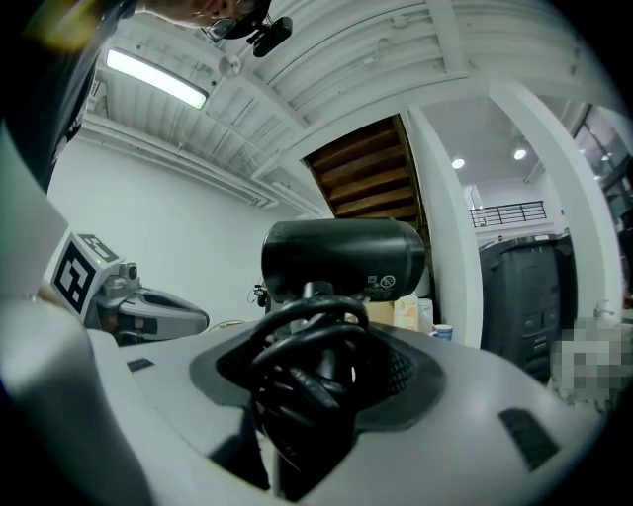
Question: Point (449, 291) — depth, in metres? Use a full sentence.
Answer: The z-distance from the camera to point (449, 291) is 0.985 m.

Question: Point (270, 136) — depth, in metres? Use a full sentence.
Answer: The z-distance from the camera to point (270, 136) is 1.658 m.

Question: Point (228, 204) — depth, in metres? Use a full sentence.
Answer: The z-distance from the camera to point (228, 204) is 2.393 m.

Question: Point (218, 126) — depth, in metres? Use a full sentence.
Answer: The z-distance from the camera to point (218, 126) is 1.392 m.

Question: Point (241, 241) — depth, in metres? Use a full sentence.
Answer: The z-distance from the camera to point (241, 241) is 2.498 m.

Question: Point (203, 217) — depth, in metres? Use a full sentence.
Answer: The z-distance from the camera to point (203, 217) is 2.012 m.

